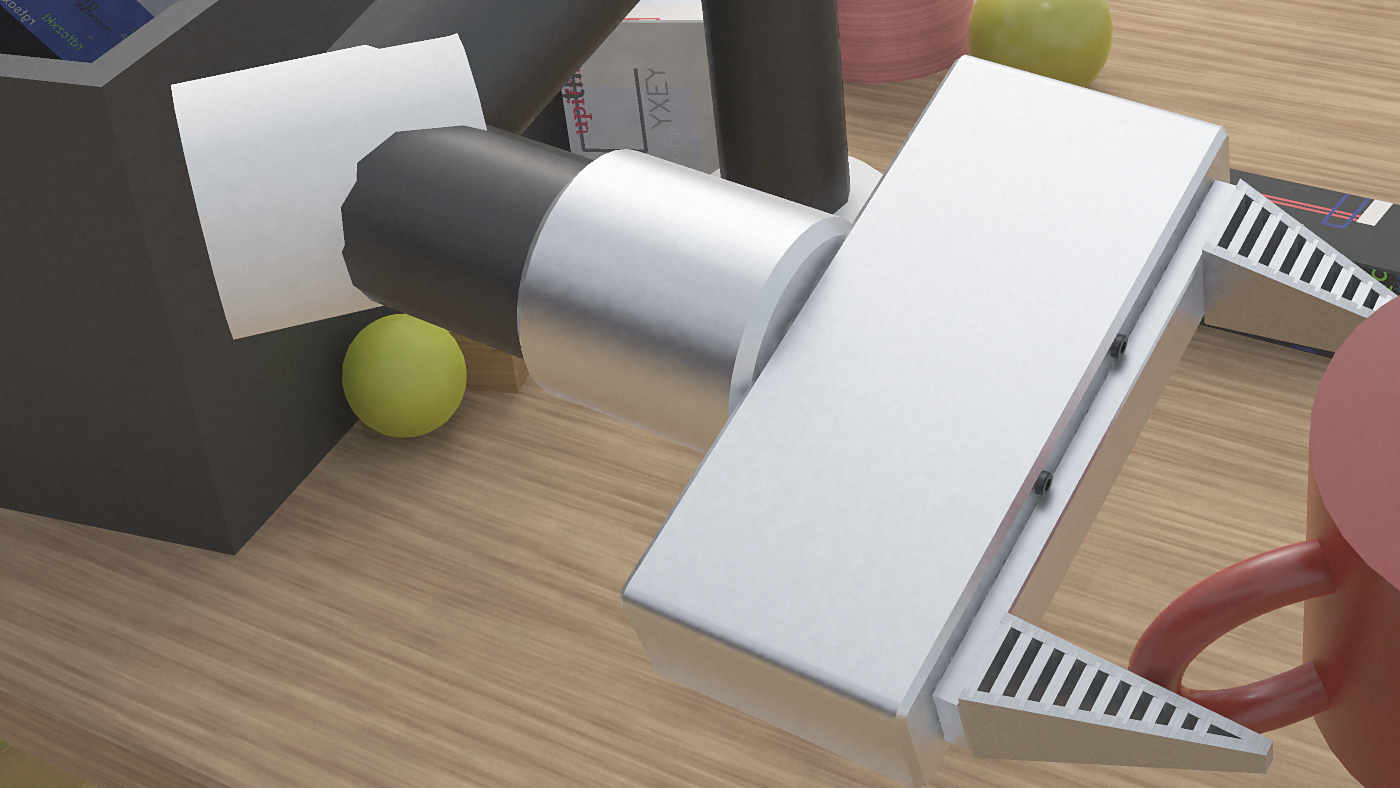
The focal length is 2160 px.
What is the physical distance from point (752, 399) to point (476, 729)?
23.1cm

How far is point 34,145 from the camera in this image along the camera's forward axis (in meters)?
0.636

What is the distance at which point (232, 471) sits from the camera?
2.292ft

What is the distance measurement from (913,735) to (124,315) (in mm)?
356

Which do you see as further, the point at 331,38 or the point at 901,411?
the point at 331,38

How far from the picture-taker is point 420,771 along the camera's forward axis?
2.010ft

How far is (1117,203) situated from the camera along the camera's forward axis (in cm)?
43.6

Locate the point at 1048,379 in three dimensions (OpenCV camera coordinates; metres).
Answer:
(0.067, -0.003, 0.416)

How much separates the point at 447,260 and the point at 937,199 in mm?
107

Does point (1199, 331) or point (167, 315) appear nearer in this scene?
point (167, 315)

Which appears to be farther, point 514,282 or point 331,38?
point 331,38

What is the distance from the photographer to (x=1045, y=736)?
39.3cm

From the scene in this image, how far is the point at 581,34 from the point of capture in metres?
0.521

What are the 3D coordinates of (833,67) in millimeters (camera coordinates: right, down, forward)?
(47, -114, 756)

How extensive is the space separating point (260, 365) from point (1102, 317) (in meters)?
0.360

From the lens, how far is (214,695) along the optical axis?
0.649 meters

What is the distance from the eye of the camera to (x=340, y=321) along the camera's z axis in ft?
2.446
